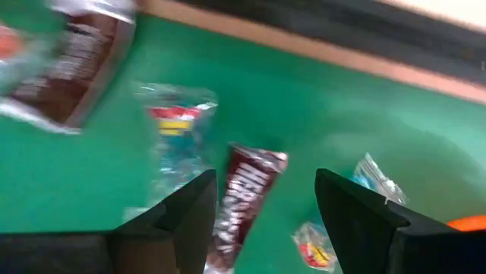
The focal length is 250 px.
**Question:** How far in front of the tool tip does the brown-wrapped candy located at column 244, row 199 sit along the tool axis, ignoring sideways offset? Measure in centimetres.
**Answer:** 1.0

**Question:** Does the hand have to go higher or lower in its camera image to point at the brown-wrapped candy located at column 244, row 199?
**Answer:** down

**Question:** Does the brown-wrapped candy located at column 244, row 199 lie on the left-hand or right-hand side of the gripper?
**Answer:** left

